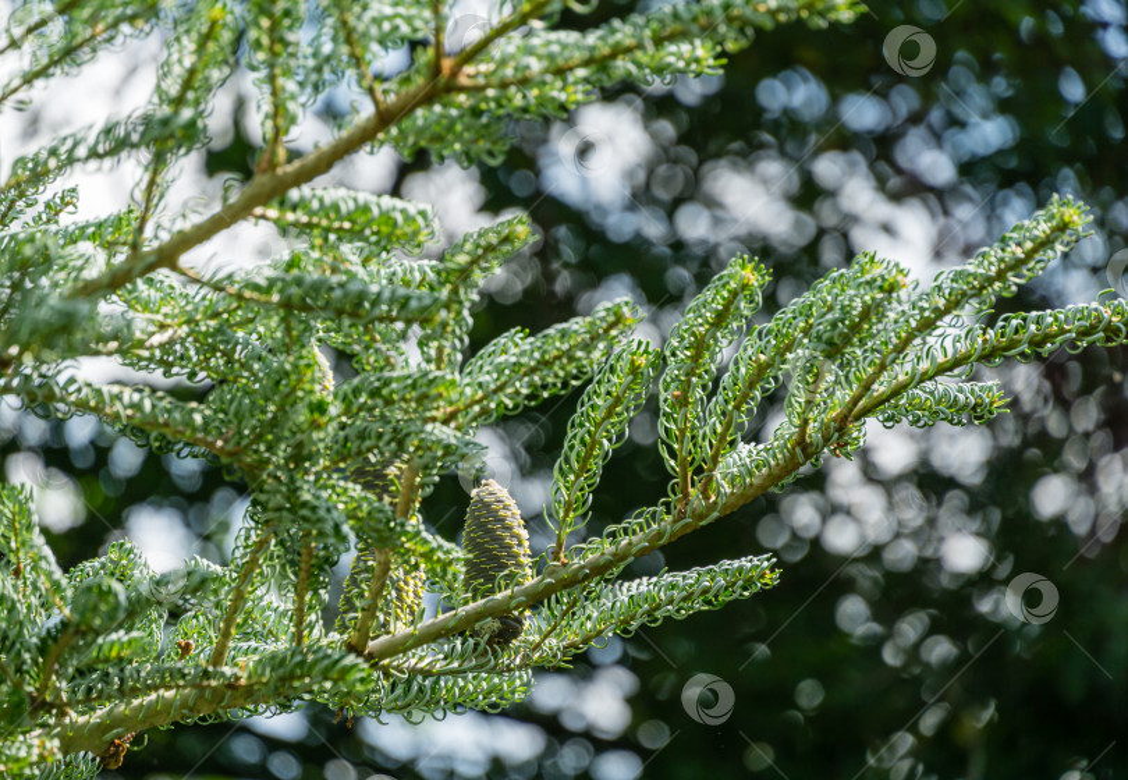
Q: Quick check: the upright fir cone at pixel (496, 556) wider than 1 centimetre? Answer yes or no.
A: yes
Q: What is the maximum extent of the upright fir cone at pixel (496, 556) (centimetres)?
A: 5.8 centimetres
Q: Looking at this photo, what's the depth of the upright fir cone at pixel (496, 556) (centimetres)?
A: 57.2 centimetres
